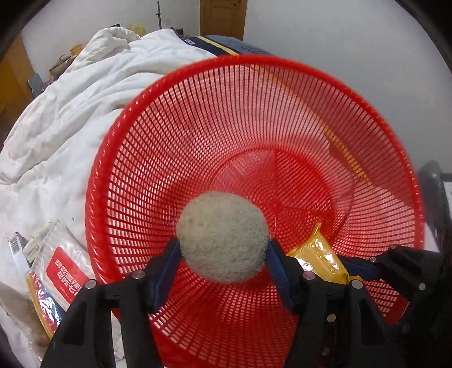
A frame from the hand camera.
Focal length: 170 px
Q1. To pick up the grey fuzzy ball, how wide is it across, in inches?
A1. roughly 2.4 in

